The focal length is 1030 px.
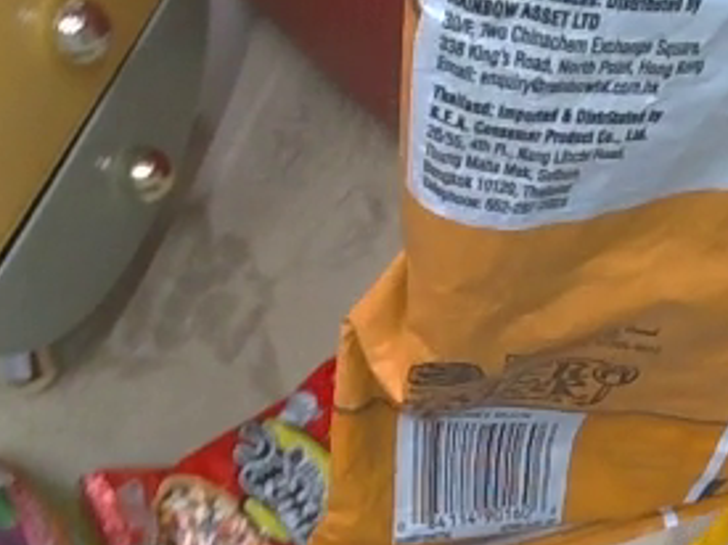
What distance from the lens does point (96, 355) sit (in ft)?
1.556

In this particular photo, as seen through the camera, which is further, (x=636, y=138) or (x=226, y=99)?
(x=226, y=99)

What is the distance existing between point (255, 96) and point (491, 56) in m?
0.427

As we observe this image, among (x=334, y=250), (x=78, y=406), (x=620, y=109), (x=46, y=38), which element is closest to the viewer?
(x=620, y=109)

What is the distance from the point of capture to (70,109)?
0.406 meters

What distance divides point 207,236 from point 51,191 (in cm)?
11.0

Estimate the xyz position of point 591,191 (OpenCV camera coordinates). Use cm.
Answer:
(3.4, -1.2, 15.4)

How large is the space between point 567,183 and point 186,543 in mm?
272

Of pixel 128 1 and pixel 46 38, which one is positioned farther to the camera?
pixel 128 1

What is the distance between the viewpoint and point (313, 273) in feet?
1.607

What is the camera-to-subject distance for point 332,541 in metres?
0.219

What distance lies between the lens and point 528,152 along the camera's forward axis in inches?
5.76

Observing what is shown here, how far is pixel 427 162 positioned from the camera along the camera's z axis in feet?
0.494

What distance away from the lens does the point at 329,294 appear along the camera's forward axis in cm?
48.3

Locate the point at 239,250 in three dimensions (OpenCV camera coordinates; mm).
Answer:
(-56, -9, 501)

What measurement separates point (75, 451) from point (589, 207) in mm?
340

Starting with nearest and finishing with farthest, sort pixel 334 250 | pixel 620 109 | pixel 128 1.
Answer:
pixel 620 109 < pixel 128 1 < pixel 334 250

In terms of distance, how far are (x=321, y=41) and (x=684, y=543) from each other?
0.259 meters

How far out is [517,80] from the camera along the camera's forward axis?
0.139m

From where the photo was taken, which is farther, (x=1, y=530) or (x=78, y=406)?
(x=78, y=406)

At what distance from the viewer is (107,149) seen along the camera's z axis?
17.09 inches

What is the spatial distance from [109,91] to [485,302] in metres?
0.293

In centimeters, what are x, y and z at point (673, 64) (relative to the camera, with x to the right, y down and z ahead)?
(4.2, -2.8, 13.8)
